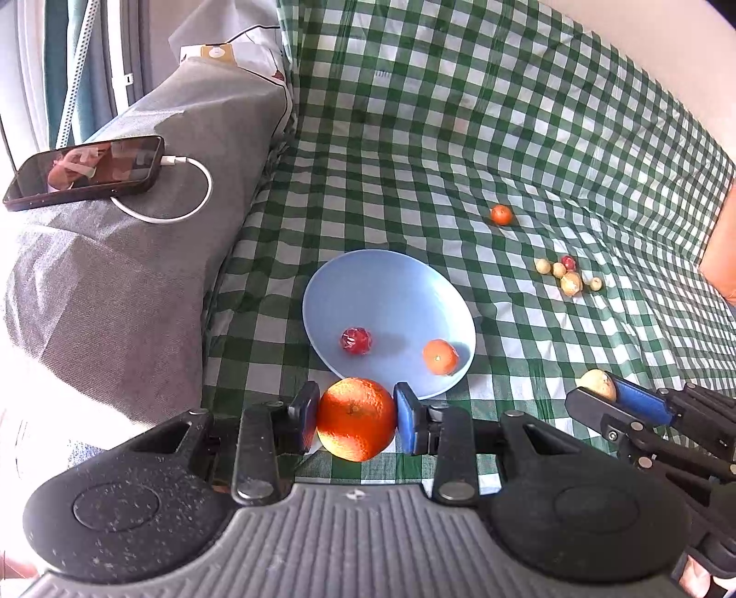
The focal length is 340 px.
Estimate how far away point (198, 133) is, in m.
0.289
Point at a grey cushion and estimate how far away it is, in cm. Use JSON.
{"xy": [138, 258], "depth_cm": 20.8}
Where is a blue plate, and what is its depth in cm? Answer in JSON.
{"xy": [387, 295], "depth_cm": 40.0}
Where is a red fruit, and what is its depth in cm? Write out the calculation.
Position in the image: (355, 341)
Opposite edges: (339, 341), (372, 341)
Size in the image = 372 - 339 = 33 px
Actual size: about 3.3 cm
Distance from the camera = focal length * actual size / size in the image = 340 * 3.3 / 33 = 34.0 cm
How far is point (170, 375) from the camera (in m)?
0.224
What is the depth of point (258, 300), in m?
0.360
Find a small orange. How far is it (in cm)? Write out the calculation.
Position in the image: (440, 357)
Opposite edges: (440, 339), (440, 375)
Size in the image = 375 - 339 = 36 px
Actual size: about 3.7 cm
Distance from the camera = focal length * actual size / size in the image = 340 * 3.7 / 36 = 34.9 cm
